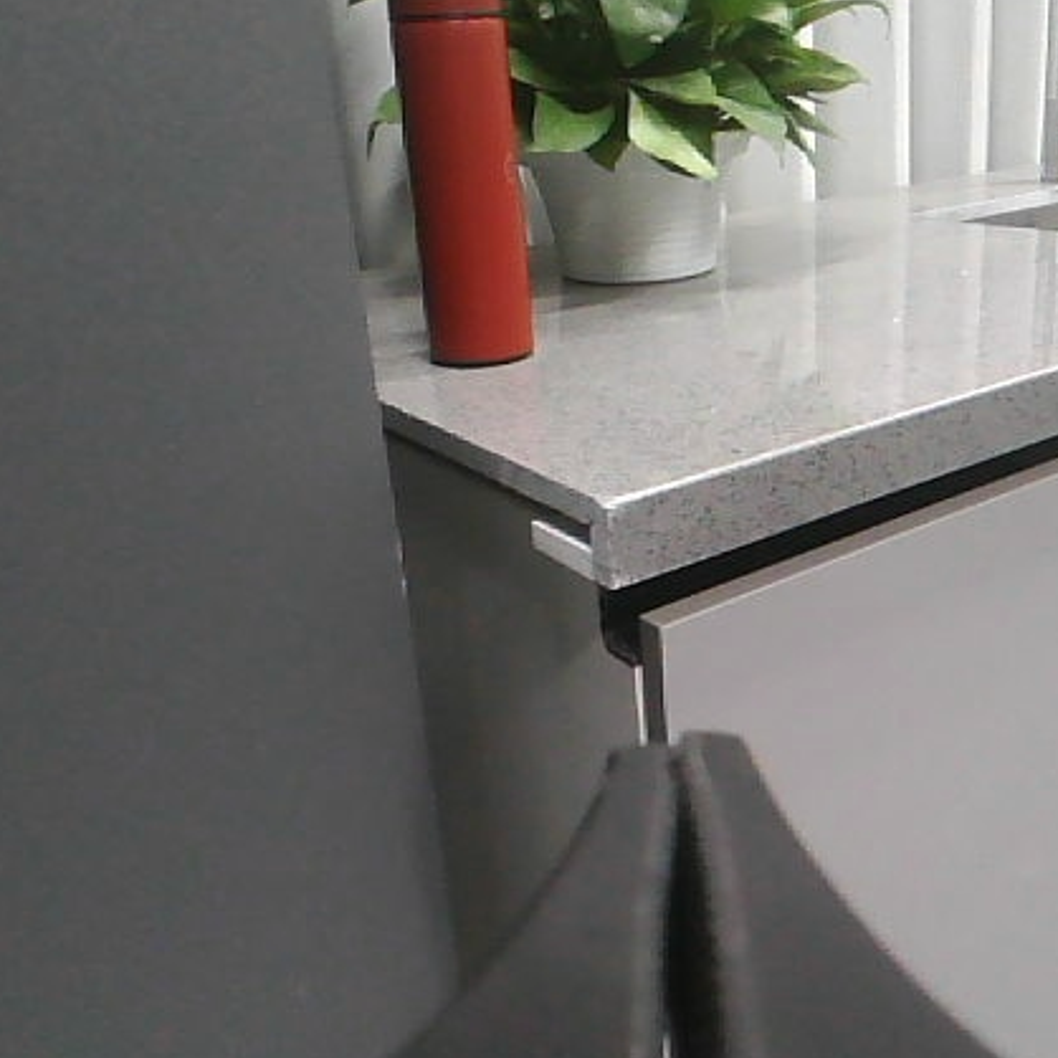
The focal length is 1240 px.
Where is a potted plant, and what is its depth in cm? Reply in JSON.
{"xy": [623, 51], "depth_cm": 92.1}
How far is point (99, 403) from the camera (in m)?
0.46
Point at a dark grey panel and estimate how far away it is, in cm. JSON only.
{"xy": [92, 535], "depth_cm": 47.2}
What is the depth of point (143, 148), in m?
0.45
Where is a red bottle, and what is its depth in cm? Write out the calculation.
Location: (461, 165)
Edges: (410, 167), (518, 156)
Apparent size = sqrt((518 - 410)^2 + (167 - 156)^2) = 109 px
Real size ≈ 6.8 cm
Depth = focal length * real size / apparent size = 1240 * 6.8 / 109 = 77.4 cm
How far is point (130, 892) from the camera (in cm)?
51.8
